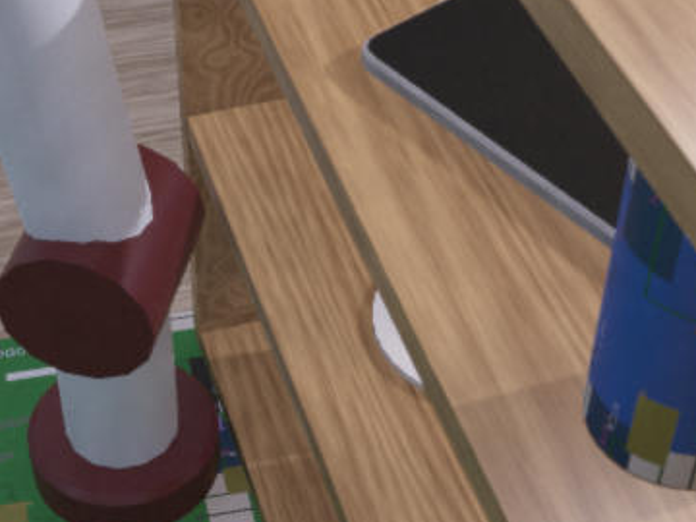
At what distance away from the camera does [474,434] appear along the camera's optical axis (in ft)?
1.49

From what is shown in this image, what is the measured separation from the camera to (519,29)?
1.902ft

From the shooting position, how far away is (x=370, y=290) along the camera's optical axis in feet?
2.39

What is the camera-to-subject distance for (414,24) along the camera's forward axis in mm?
581

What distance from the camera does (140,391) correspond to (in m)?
0.80

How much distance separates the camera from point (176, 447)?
0.84m

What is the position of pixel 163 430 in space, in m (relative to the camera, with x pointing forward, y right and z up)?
(0.831, -0.099, -0.090)

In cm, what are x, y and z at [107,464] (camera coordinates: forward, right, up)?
(83.4, -12.9, -11.0)

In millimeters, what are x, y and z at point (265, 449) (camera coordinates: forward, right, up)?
(872, -46, -105)

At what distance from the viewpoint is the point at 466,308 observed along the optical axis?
1.607ft

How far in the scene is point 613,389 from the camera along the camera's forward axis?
1.404ft

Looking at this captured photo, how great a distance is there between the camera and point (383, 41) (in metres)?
0.57
